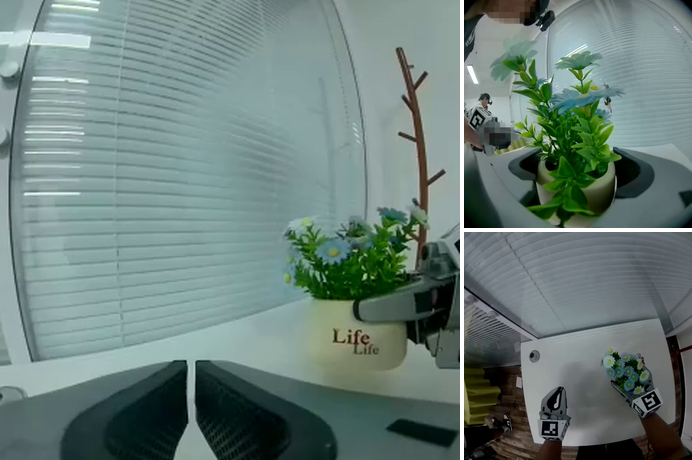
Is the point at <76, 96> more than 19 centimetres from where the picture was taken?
Yes.
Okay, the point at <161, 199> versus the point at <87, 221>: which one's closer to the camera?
The point at <87, 221>.
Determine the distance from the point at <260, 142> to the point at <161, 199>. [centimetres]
26.5 centimetres.
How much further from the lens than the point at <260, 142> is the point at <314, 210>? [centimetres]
14.7 centimetres.
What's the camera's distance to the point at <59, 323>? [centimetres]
24.3 centimetres.
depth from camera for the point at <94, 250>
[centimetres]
27.7 centimetres.
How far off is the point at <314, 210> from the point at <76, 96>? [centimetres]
60.5 centimetres.
